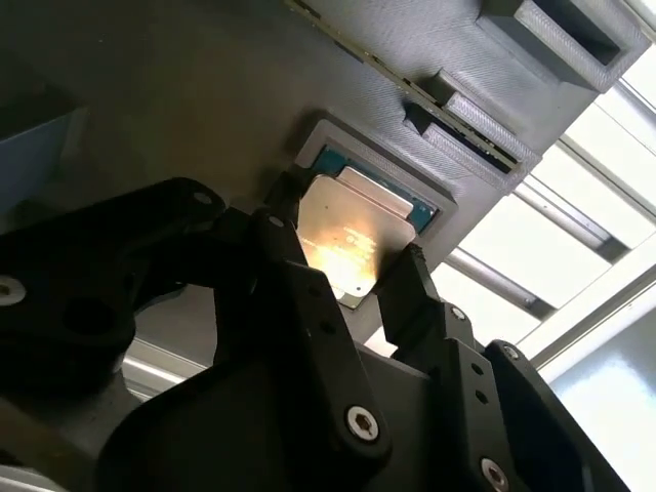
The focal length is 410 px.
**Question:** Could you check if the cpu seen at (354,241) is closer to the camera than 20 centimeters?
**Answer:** yes

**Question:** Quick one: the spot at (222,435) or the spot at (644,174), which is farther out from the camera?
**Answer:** the spot at (644,174)

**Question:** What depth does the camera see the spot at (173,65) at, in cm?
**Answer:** 12.7 centimeters

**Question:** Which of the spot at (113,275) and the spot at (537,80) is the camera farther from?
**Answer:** the spot at (537,80)

